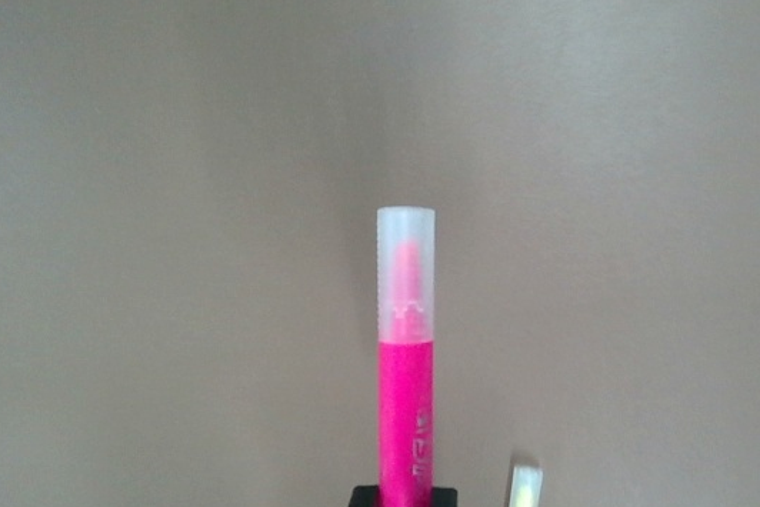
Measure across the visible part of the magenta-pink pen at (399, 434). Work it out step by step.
True span ~ 1.4 cm
Edge pixels: (379, 434), (432, 434)
Span in the image = 432 - 379 = 53 px
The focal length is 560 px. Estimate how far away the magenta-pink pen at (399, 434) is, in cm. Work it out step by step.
Depth = focal length * true span / span in the image = 560 * 1.4 / 53 = 14.8 cm
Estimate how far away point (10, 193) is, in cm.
31.8
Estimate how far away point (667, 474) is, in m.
0.29
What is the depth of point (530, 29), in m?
0.28
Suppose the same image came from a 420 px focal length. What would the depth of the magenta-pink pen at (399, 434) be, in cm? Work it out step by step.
Depth = focal length * true span / span in the image = 420 * 1.4 / 53 = 11.1 cm
